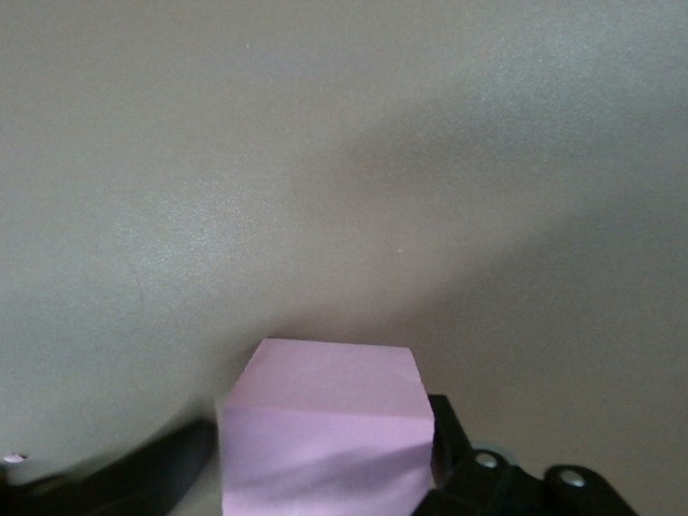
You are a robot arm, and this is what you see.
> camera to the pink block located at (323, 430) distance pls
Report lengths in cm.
About 11.9 centimeters
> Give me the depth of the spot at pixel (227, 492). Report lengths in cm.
About 12.3 centimeters
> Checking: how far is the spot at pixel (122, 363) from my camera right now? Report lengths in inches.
About 7.2 inches
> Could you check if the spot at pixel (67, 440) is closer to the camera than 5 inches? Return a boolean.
False
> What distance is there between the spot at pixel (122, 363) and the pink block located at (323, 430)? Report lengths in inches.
About 4.4 inches
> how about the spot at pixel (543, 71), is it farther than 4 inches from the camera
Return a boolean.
True
